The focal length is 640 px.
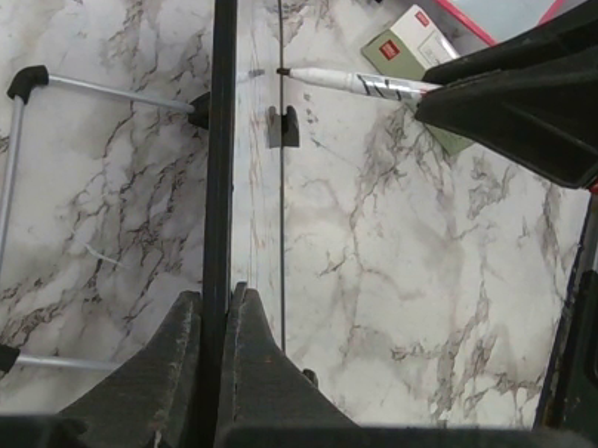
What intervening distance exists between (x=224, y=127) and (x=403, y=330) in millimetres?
305

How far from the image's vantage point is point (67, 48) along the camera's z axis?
13.71 inches

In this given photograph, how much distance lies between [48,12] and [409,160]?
0.273 meters

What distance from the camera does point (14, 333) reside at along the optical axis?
0.279 meters

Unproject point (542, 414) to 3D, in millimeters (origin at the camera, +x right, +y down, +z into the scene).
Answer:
(174, 137, 474)

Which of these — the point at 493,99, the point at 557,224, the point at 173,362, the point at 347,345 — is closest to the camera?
the point at 173,362

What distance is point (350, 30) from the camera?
50.8 centimetres

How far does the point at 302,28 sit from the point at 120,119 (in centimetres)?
18.0

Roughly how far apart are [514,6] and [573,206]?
191mm

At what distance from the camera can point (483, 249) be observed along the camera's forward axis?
1.656 ft

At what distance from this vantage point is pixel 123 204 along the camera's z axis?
13.17 inches

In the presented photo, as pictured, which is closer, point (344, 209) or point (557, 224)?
point (344, 209)

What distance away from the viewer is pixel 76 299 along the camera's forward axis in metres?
0.302

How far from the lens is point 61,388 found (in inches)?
11.12

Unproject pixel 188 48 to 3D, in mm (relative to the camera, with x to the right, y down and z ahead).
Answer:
(-71, -111, 401)

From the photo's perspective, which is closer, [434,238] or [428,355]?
[428,355]

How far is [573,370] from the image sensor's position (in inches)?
19.70

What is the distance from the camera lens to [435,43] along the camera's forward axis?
1.657 ft

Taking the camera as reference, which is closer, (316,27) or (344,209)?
(344,209)

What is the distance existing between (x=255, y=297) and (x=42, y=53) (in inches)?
10.29

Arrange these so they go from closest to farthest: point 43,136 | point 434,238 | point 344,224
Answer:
1. point 43,136
2. point 344,224
3. point 434,238

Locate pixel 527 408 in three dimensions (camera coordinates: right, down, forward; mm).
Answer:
(161, 132, 468)

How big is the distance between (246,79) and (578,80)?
0.498ft
